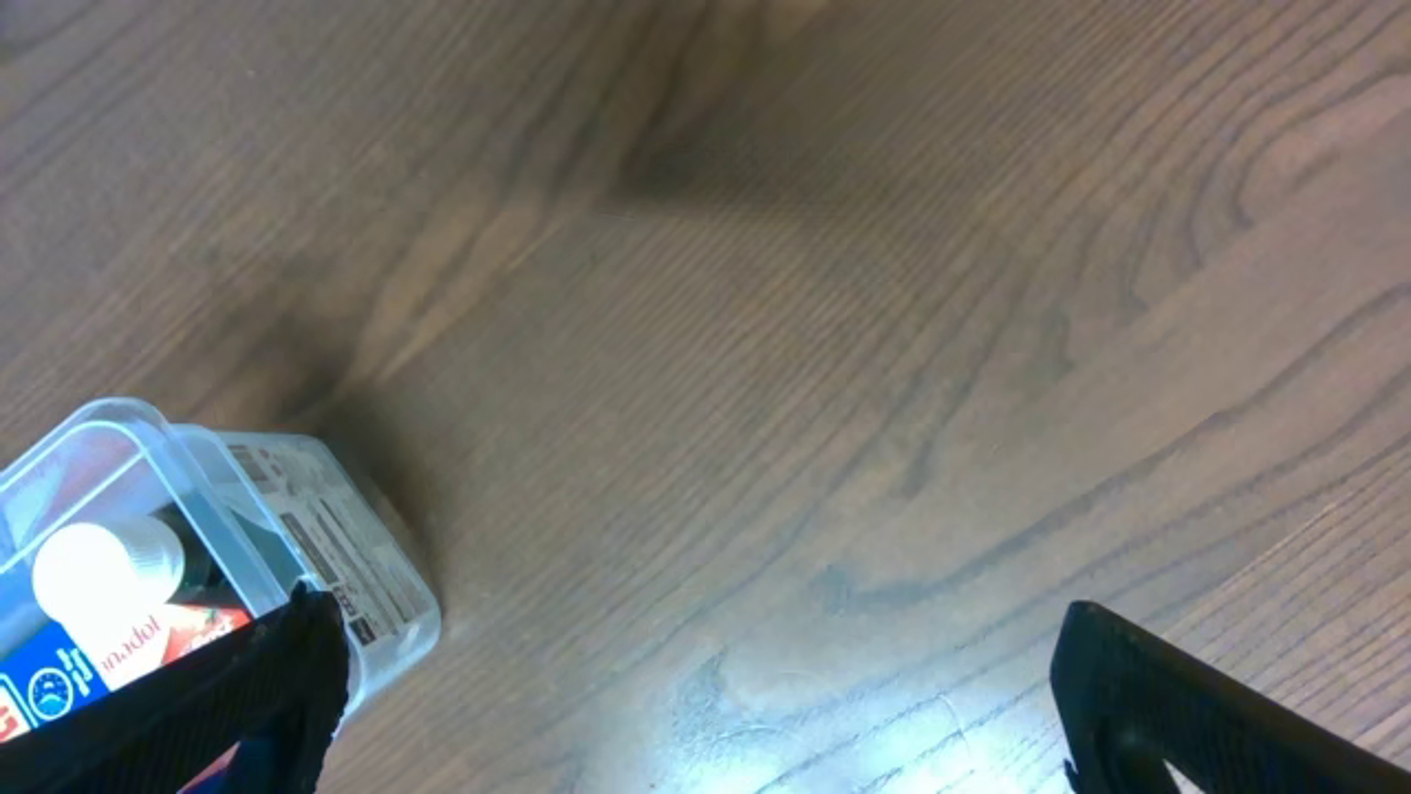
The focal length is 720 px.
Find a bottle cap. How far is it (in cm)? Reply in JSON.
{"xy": [111, 565], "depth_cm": 19.9}
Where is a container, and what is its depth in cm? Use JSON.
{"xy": [256, 488], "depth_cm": 24.3}
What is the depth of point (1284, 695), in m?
0.265
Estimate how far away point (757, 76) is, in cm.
29.4
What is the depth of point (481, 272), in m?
0.305
